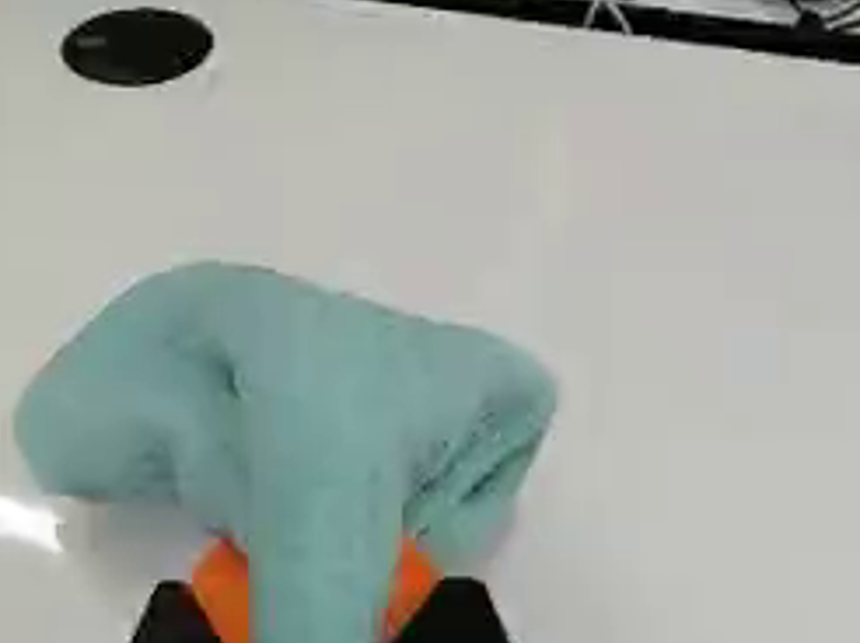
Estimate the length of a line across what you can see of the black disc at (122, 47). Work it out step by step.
Actual size: about 8.8 cm
Edges: (61, 47), (211, 47)
Apparent size = 211 - 61 = 150 px
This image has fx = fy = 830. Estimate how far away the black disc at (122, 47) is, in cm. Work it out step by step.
Distance = focal length * actual size / apparent size = 830 * 8.8 / 150 = 48.7 cm
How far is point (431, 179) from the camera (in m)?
0.414
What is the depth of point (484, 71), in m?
0.478
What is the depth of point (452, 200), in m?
0.403
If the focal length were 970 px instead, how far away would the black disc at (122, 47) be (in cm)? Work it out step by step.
Distance = focal length * actual size / apparent size = 970 * 8.8 / 150 = 56.9 cm
